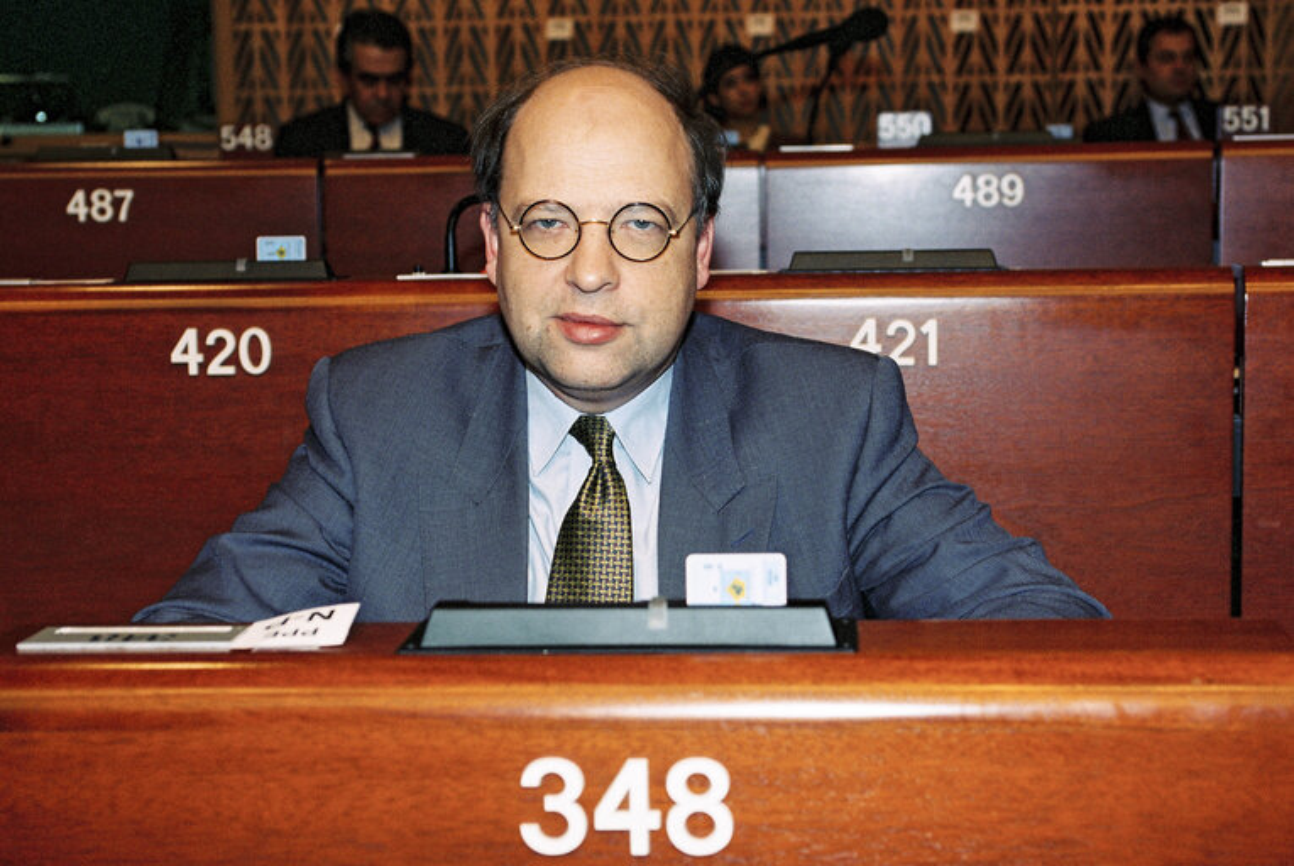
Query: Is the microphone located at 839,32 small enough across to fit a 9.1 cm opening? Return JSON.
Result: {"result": true}
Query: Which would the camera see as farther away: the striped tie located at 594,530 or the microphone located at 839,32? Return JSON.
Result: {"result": "microphone"}
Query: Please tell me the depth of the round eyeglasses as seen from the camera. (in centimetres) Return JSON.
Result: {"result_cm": 176}
